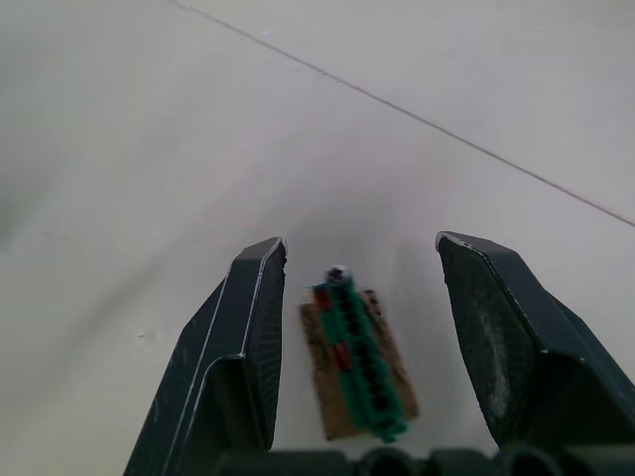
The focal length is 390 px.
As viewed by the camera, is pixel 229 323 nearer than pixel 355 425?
Yes

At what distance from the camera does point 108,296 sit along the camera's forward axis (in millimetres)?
136

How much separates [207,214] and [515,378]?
0.12 metres

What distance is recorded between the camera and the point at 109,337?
127 millimetres

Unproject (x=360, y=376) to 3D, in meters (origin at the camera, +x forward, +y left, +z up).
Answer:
(0.107, -0.012, -0.039)

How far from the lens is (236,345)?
6.1 centimetres

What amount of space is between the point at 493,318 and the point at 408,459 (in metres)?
0.03

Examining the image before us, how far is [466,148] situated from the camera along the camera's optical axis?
0.597 ft

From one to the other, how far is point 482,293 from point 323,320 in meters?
0.06

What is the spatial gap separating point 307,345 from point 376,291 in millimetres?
30

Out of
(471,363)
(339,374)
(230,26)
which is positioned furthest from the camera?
(230,26)

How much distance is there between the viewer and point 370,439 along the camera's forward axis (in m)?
0.11

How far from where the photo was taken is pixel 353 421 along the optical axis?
10.4 centimetres

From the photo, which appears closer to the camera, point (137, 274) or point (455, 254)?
point (455, 254)

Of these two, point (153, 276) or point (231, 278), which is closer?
point (231, 278)

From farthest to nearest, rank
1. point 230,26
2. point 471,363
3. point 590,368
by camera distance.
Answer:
point 230,26 → point 471,363 → point 590,368

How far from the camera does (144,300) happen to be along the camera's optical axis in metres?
0.14

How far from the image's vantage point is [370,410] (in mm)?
101

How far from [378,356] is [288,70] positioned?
168mm

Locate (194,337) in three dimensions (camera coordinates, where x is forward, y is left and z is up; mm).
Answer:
(64, 20, -17)

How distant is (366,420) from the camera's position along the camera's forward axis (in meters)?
0.10

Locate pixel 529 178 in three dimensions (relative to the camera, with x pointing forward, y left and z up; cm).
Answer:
(17.2, -9.5, 2.5)

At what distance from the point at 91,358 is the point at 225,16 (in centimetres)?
22.0
